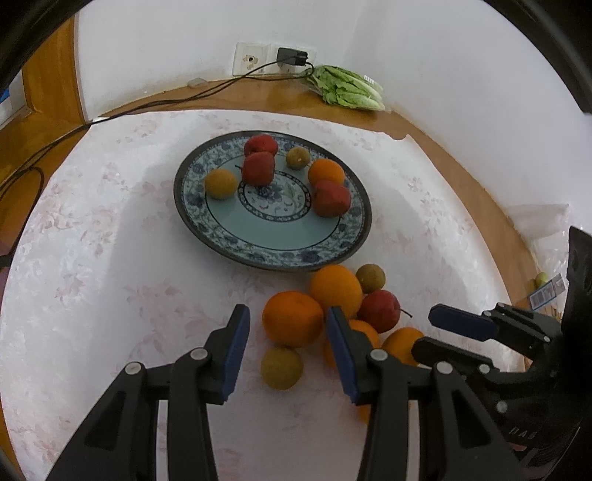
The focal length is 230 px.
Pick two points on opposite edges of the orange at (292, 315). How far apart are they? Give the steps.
Physical size ≈ 3.2 cm
Endpoints: (292, 291), (292, 347)
Size in the image = 347 - 291 = 56 px
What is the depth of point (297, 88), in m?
0.426
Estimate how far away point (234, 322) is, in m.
0.100
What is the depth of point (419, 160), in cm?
34.1
